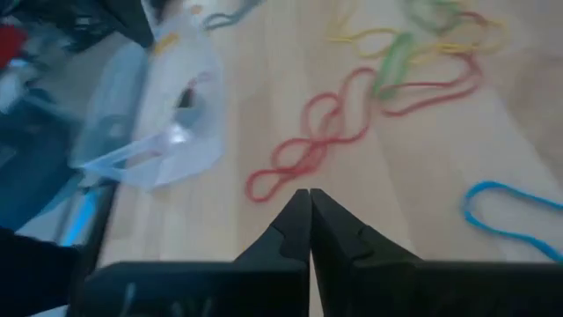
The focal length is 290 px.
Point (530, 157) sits 189 millimetres from the camera.
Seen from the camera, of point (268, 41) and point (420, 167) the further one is point (268, 41).
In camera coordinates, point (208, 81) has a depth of 403 millimetres.
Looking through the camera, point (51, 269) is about 332 millimetres away.
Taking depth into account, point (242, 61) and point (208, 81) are 56 millimetres apart.
